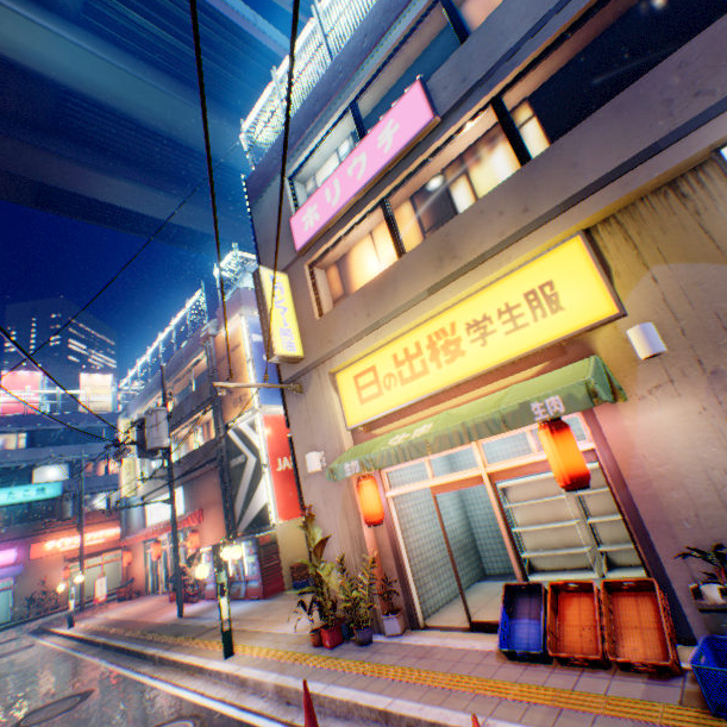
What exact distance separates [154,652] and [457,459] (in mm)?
9570

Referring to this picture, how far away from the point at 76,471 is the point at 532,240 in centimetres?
4212

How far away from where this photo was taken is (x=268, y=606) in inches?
479

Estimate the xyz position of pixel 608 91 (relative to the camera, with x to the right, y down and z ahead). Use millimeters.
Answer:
(3807, -4236, 5833)

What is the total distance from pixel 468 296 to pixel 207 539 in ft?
58.1

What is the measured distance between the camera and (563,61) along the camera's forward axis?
6272mm

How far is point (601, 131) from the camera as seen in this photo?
528 centimetres

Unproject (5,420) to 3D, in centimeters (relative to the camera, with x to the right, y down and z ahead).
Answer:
(-3007, 477, 3211)

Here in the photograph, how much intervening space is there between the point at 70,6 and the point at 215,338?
627 inches

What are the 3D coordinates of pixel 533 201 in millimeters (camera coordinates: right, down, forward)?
(2650, -2524, 5881)

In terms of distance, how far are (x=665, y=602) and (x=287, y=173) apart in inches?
466

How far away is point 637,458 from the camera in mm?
5033

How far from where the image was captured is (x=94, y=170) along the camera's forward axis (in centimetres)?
2285

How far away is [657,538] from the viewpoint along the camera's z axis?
4.85 metres

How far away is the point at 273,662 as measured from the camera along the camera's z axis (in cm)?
744

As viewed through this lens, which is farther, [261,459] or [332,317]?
[261,459]

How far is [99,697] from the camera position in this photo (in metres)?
8.63

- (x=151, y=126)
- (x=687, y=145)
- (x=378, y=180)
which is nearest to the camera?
(x=687, y=145)

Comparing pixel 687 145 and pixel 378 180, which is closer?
pixel 687 145

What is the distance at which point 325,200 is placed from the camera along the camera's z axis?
9.23 metres

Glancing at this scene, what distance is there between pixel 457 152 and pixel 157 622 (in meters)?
17.9

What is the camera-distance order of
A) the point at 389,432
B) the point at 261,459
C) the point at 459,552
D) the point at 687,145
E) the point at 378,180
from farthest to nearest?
the point at 261,459
the point at 459,552
the point at 378,180
the point at 389,432
the point at 687,145

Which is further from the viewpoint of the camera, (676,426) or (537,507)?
(537,507)
